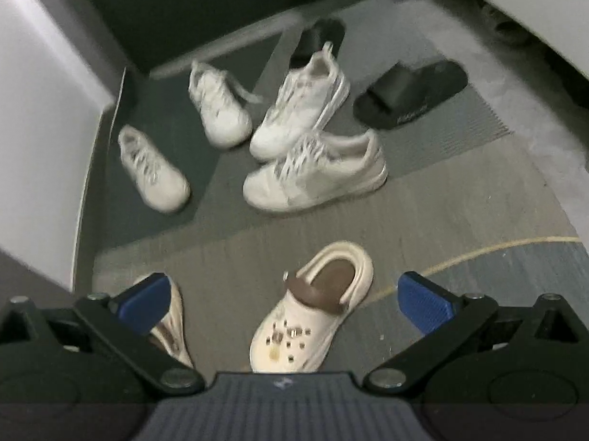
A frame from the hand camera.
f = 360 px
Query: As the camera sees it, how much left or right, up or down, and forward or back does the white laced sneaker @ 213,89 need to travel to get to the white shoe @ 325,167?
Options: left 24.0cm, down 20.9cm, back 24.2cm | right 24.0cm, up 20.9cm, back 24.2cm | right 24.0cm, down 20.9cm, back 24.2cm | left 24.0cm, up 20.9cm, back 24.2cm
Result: right 24.0cm, down 20.9cm, back 24.2cm
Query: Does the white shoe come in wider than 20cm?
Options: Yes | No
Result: No
